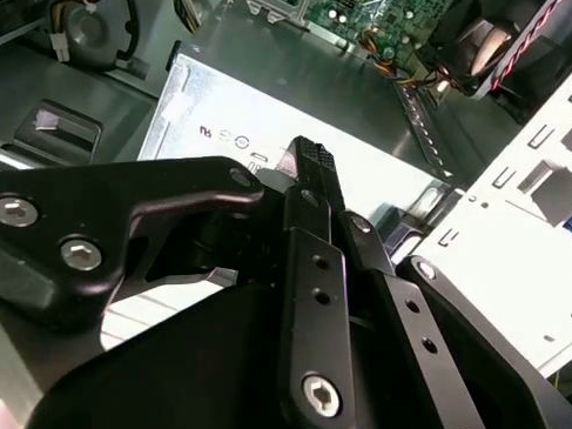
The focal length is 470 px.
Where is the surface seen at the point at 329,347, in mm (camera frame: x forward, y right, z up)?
(73, 7, -21)

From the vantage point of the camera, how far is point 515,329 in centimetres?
50.5

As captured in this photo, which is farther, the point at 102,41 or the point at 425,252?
the point at 102,41

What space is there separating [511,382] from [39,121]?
0.213m

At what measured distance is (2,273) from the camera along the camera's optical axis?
6.7 centimetres

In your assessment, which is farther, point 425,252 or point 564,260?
point 564,260

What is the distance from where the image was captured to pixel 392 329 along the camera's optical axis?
88 millimetres

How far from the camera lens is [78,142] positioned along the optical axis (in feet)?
0.716

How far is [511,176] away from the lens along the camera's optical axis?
19.9 centimetres

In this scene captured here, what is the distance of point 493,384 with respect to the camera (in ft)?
0.316

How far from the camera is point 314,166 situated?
149 millimetres

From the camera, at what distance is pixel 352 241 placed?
0.118 m

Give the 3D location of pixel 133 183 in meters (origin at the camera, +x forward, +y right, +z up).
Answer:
(0.093, -0.031, 0.006)

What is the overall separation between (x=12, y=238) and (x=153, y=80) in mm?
306

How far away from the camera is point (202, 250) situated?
0.108 m

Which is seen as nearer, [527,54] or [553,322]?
[527,54]

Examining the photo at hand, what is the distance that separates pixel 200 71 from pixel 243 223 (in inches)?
4.10

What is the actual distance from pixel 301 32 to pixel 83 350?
0.280 metres

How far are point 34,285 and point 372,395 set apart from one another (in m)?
0.056

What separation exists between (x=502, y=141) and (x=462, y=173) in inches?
1.02

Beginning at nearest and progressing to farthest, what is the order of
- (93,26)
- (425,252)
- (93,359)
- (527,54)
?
1. (93,359)
2. (527,54)
3. (425,252)
4. (93,26)

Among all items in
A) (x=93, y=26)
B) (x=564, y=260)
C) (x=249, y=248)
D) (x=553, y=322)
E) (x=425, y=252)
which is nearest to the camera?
(x=249, y=248)

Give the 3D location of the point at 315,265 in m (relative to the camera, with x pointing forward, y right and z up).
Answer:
(0.092, 0.006, -0.010)
